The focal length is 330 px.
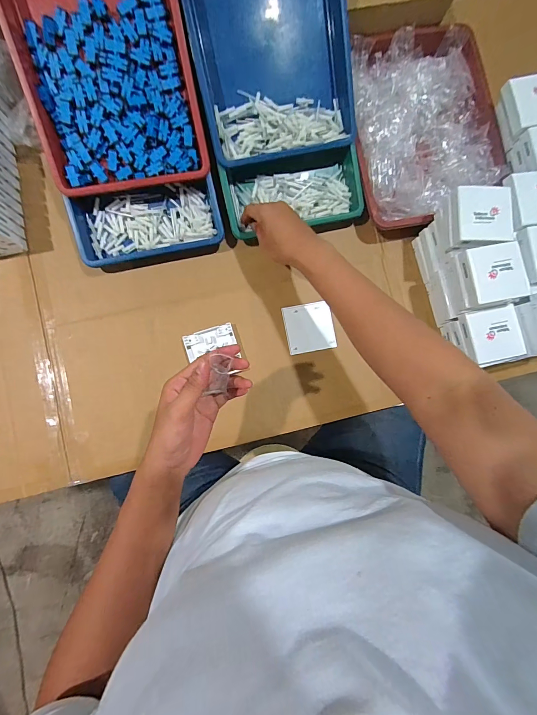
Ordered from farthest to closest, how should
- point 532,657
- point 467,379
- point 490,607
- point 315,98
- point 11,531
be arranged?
point 11,531 → point 315,98 → point 467,379 → point 490,607 → point 532,657

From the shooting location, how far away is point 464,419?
12.28 inches

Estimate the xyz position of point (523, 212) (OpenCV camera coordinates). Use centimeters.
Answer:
(38.9, -22.1, 50.0)

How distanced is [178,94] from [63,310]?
1.299ft

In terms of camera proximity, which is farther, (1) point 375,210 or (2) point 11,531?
(2) point 11,531

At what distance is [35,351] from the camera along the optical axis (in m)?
0.556

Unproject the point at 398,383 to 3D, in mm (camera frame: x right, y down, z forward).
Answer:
(156, 31, 394)

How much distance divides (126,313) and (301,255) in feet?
1.061

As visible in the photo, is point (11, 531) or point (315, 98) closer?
point (315, 98)

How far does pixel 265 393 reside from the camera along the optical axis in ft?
1.891

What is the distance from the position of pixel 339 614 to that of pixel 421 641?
1.91 inches

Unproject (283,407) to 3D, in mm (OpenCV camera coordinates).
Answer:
(26, 87, 571)

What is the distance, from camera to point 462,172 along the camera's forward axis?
57.4cm

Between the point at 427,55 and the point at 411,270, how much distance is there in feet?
1.306

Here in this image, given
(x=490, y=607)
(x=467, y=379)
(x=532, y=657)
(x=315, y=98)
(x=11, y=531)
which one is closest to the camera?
(x=532, y=657)

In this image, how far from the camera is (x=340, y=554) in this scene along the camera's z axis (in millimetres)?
248

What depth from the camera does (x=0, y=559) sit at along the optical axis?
1.174 m

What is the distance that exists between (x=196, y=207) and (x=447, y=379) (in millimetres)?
481

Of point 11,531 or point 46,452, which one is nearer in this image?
point 46,452

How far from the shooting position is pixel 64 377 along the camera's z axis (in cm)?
56.0

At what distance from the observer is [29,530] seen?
118.8 centimetres

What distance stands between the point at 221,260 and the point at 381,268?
296mm

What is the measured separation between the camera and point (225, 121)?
533 mm
